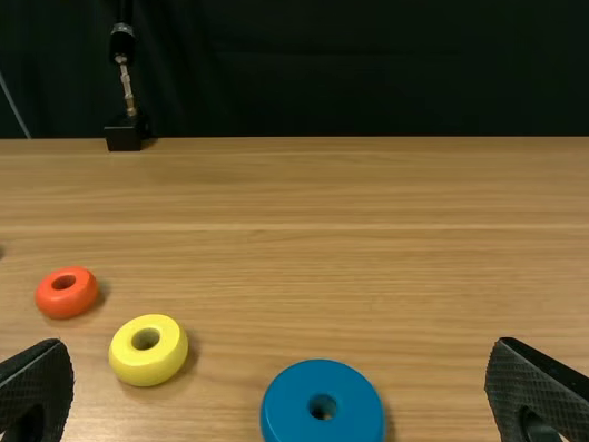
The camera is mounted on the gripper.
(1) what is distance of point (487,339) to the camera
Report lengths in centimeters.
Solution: 30.5
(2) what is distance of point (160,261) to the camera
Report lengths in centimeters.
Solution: 37.5
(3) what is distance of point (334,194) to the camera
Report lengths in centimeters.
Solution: 47.6
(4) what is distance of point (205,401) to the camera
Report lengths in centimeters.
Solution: 26.0
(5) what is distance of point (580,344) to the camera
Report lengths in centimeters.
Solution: 30.1
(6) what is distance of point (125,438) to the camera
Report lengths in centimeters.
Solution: 24.0
